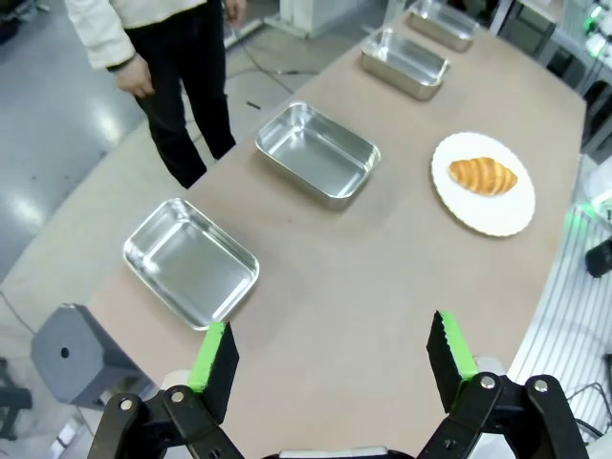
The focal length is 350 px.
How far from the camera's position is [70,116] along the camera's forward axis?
1.78 meters

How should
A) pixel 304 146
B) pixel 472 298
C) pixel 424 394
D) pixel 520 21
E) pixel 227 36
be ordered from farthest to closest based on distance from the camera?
1. pixel 520 21
2. pixel 227 36
3. pixel 304 146
4. pixel 472 298
5. pixel 424 394

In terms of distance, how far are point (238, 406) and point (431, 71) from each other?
2.529 ft

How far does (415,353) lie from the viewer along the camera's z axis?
0.47 metres

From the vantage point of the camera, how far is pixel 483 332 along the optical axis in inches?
19.09

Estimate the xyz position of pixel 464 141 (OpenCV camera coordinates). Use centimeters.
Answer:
(31.2, -18.4, 61.8)

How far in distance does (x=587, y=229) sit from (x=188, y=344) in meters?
1.01

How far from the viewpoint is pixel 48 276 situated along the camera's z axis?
4.560 ft

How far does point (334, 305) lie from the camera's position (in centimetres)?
49.6

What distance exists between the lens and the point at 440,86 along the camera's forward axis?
696 mm

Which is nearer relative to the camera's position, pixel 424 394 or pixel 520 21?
pixel 424 394

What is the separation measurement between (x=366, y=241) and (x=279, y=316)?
0.18 metres

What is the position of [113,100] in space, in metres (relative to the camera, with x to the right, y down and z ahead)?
(-1.203, -0.836, 1.827)

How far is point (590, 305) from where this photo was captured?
0.65 meters

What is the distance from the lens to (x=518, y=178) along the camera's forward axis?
0.59 meters

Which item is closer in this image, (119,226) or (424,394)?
(424,394)

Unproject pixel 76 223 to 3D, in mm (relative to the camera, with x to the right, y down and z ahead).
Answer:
(-1171, -58, 1510)

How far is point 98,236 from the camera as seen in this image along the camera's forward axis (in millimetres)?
1491

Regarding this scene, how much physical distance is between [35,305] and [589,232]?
223.8cm

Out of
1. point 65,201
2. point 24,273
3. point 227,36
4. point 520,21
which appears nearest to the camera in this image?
point 24,273

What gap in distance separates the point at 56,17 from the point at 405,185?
380.0 centimetres

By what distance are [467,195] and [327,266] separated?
0.942 ft

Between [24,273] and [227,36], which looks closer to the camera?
[24,273]
